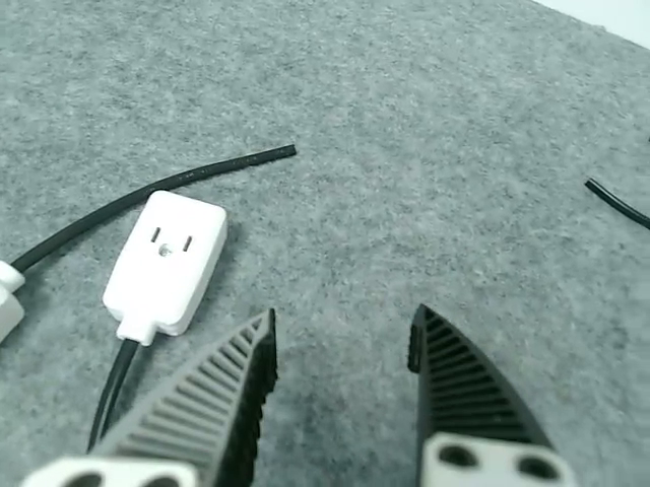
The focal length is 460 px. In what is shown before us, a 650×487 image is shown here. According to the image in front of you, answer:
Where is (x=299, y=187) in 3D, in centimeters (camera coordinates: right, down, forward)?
(-1.1, -2.7, 21.0)

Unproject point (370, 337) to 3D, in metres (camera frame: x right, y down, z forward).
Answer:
(0.019, 0.036, 0.179)

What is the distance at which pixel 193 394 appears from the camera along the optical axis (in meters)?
0.094

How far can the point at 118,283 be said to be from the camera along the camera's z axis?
154 mm

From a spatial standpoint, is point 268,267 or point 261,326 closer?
point 261,326

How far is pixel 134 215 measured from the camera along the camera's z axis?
0.188 metres

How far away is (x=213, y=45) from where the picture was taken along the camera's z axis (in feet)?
0.819

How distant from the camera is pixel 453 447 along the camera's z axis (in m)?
0.078

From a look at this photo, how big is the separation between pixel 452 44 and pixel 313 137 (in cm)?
12.7

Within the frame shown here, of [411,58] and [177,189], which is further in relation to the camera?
[411,58]

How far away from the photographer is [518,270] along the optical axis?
208mm

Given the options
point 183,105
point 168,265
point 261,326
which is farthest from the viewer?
point 183,105

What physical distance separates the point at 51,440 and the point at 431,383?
0.121m

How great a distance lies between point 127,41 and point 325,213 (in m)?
0.143

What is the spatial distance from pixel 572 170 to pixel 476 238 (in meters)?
0.082

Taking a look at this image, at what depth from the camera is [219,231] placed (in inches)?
6.78

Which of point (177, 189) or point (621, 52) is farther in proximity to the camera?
point (621, 52)

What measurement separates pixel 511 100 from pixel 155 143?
200 mm

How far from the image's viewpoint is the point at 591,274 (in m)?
0.214

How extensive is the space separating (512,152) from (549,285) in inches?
3.12

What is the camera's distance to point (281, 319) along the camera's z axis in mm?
177

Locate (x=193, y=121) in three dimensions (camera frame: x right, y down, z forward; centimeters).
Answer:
(-6.2, -6.0, 22.0)

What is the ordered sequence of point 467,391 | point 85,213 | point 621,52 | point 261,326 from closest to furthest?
point 467,391
point 261,326
point 85,213
point 621,52
